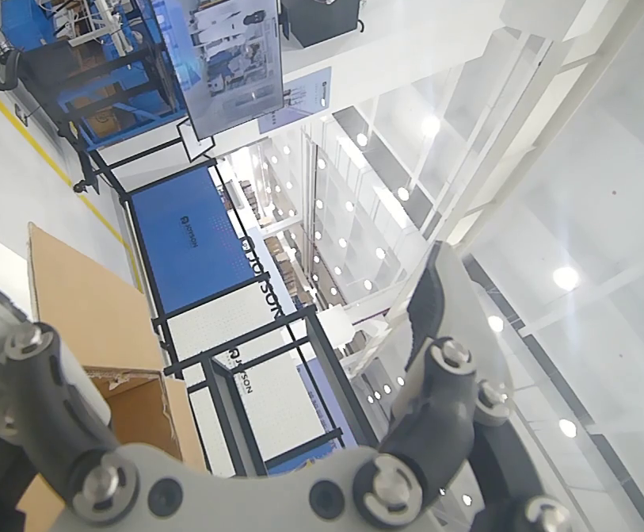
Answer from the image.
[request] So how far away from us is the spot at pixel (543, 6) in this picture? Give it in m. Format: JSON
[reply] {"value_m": 4.3}
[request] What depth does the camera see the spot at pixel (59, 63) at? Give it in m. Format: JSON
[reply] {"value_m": 2.0}
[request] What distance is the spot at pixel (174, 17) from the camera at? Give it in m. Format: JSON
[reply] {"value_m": 2.1}
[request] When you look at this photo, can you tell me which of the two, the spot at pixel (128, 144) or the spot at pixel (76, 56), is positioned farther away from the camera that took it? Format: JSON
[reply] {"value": "spot at pixel (128, 144)"}
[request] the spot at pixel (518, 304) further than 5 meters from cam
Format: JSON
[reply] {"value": true}
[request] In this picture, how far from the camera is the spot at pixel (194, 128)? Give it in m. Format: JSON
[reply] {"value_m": 2.8}
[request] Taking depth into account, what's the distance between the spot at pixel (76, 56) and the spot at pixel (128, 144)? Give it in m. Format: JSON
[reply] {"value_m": 1.3}
